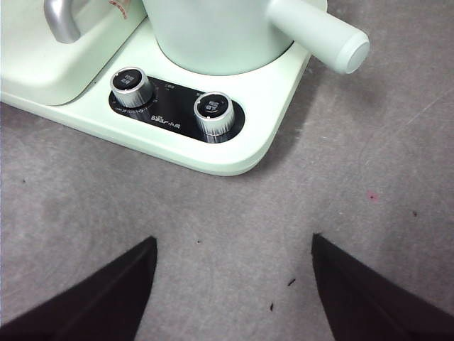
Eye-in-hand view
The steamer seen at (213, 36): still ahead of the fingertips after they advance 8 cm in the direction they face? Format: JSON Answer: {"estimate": true}
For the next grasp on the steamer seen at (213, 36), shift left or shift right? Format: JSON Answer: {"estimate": "left"}
